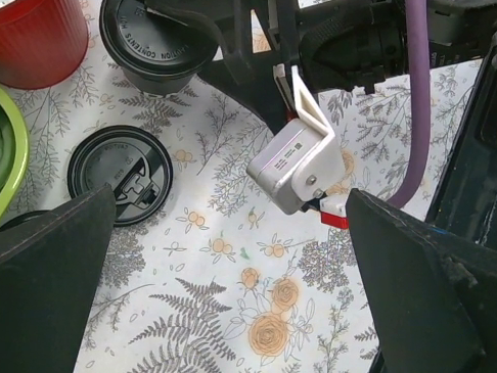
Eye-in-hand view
does the gripper's pointing line pass within 2 inches of the black lid at 150,44
no
How far is the black lid at 150,44 beyond where the jaws currently end, along the gripper axis? In inches, please. Number only.
6.2
